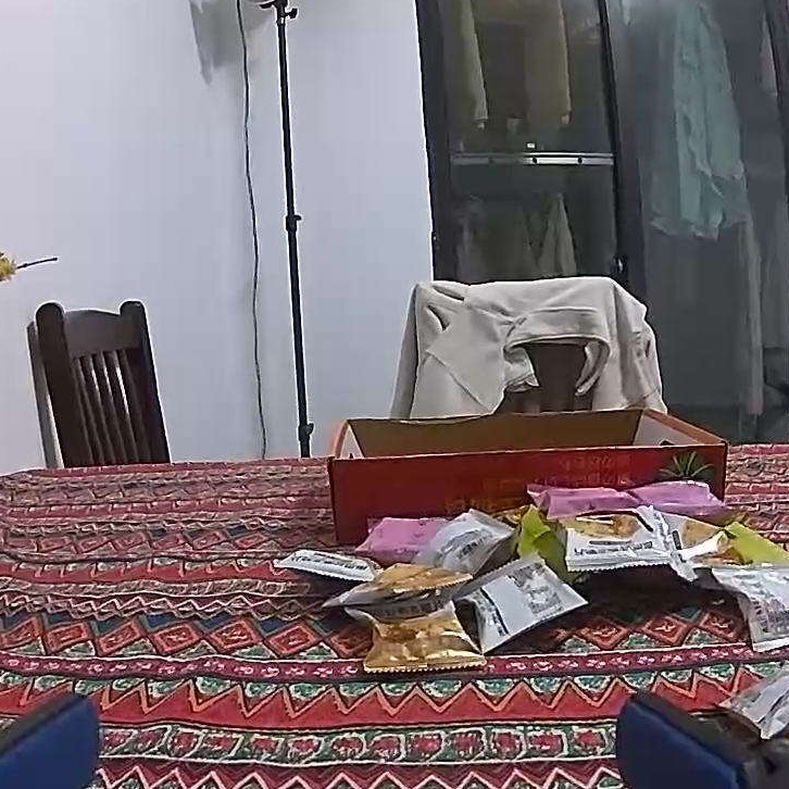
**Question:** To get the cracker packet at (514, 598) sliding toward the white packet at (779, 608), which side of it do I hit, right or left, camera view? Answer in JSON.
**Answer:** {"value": "left"}

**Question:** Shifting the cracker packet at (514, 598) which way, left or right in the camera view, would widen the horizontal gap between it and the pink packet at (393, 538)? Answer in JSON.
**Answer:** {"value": "right"}

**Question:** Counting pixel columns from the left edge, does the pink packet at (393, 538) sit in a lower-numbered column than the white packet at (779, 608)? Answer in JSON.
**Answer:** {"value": "yes"}

